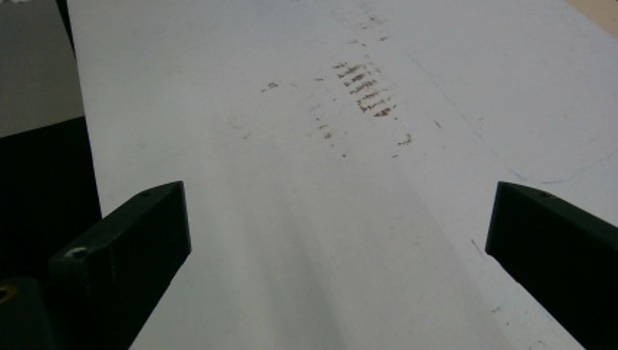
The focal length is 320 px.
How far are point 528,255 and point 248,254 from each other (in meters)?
0.17

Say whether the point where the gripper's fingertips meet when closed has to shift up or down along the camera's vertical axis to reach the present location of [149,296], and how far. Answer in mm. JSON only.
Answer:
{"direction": "down", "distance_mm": 22}

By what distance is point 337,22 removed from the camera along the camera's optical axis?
0.33 metres

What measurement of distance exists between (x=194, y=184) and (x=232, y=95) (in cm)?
9.1

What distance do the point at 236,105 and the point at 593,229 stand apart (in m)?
0.26

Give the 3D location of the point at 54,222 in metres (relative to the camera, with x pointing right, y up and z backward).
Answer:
(-0.298, -0.056, -0.368)

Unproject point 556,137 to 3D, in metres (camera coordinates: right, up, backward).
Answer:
(0.208, 0.031, -0.264)

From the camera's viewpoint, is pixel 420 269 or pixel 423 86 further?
pixel 423 86

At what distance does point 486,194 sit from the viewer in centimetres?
24.1

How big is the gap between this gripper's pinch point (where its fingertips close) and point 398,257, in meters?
0.13

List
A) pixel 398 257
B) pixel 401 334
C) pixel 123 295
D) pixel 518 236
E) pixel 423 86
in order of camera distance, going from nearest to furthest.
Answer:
1. pixel 123 295
2. pixel 518 236
3. pixel 401 334
4. pixel 398 257
5. pixel 423 86

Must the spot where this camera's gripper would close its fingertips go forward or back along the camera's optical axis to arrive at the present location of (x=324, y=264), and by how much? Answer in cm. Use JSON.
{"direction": "forward", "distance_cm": 10.5}

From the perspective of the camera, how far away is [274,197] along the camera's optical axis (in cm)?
24.1

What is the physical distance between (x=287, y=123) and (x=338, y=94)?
0.06m

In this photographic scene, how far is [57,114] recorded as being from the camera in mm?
1073

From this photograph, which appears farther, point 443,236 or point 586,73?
point 586,73

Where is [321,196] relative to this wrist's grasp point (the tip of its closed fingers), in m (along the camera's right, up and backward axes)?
(0.001, -0.010, -0.129)

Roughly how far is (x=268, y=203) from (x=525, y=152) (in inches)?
8.35

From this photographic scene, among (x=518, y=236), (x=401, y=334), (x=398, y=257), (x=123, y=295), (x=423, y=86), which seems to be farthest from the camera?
(x=423, y=86)

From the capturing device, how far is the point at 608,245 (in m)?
0.06

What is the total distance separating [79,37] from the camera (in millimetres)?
323

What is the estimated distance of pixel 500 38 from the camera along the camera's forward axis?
0.32 metres

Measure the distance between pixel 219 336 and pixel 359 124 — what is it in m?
0.19

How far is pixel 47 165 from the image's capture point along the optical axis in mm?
384

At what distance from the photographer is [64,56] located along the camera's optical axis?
120.6 cm

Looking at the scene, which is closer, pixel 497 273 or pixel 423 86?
pixel 497 273

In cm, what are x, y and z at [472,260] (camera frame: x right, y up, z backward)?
(11.4, -5.9, -21.8)
